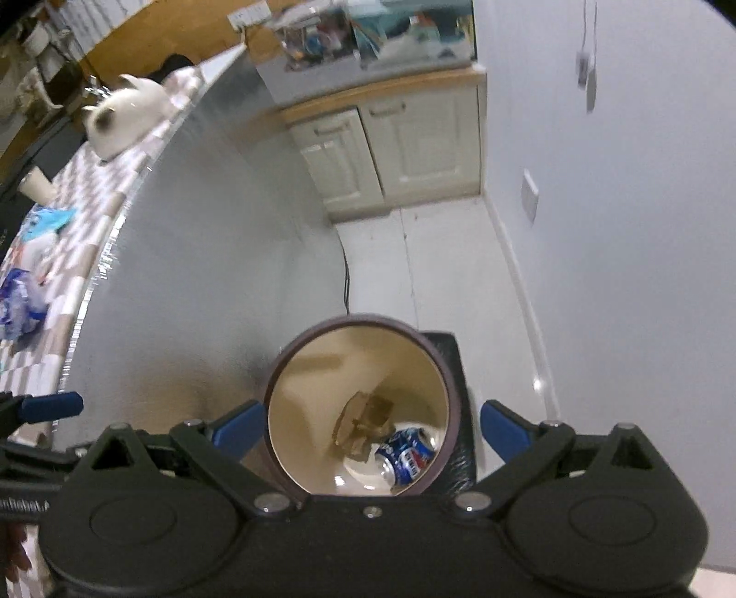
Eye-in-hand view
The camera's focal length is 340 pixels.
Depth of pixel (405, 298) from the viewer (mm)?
1036 millimeters
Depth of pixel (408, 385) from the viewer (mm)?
570 millimeters
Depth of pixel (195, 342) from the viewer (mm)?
385 millimeters
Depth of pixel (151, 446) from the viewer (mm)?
72 millimeters
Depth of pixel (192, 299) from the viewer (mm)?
393 millimeters
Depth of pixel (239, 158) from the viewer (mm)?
546 millimeters
